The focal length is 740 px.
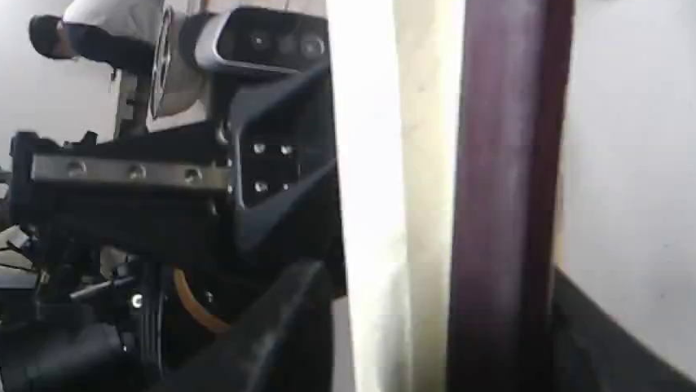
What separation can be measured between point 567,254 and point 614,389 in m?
0.30

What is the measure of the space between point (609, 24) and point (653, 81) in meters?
0.04

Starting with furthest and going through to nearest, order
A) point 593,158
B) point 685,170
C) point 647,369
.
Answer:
point 593,158
point 685,170
point 647,369

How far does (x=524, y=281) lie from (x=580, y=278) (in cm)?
28.1

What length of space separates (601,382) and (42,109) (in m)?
3.71

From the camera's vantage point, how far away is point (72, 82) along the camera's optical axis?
138.71 inches

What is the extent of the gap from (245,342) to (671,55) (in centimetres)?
27.3

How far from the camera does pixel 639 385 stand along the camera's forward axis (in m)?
0.08

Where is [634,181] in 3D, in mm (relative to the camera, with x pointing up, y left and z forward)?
(6, -128, 322)

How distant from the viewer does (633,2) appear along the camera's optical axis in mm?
328

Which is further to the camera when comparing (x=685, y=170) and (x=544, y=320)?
(x=685, y=170)

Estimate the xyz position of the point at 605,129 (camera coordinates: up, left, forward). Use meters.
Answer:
(0.031, -0.123, 0.343)

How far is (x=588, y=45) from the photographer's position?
0.36 m

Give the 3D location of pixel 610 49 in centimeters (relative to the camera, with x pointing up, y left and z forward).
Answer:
(7.0, -12.6, 34.2)

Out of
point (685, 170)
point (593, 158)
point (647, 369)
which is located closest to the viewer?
point (647, 369)

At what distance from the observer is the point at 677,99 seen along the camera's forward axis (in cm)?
30.1

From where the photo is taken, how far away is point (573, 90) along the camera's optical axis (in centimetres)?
36.8

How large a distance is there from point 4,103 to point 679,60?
3.57m

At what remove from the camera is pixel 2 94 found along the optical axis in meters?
3.44

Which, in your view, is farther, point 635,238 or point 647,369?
point 635,238

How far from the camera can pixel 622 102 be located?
333 millimetres

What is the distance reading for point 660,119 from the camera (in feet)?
1.02
